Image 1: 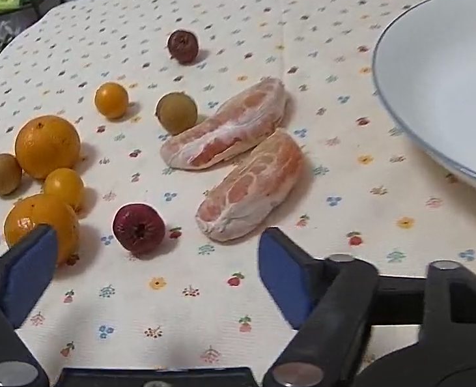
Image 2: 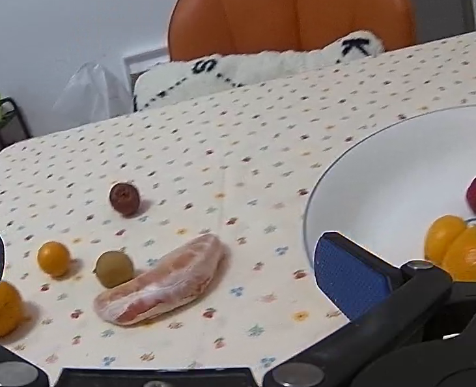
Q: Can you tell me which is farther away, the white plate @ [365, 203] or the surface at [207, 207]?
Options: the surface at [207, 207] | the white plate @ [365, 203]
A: the surface at [207, 207]
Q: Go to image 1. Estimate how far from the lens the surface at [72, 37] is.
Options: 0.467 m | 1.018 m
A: 0.467 m
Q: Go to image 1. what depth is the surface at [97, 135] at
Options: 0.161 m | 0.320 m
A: 0.320 m
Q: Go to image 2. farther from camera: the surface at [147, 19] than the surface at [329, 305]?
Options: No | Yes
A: Yes
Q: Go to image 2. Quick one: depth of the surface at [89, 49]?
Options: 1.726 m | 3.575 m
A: 1.726 m
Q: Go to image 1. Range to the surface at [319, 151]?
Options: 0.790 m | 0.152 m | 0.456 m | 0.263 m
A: 0.263 m
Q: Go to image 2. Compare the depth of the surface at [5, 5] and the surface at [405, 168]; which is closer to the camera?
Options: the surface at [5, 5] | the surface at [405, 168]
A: the surface at [405, 168]
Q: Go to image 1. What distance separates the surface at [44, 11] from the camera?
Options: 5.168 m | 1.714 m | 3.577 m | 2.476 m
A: 1.714 m
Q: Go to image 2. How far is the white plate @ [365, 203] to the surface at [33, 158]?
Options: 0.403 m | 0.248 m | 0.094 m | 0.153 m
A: 0.403 m
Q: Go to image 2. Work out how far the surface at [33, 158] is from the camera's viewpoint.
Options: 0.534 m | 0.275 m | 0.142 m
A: 0.534 m
